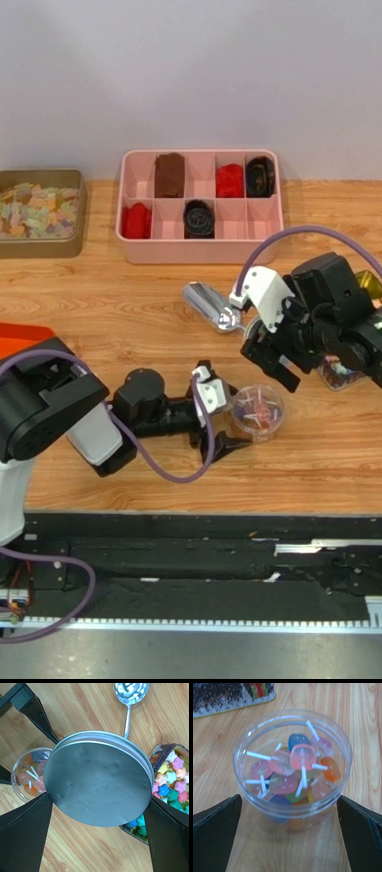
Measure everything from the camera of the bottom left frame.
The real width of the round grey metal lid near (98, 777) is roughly 3.0 in.
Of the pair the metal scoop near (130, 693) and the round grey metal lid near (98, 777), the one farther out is the metal scoop.
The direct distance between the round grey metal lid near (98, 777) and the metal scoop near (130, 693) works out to 8.0 in.
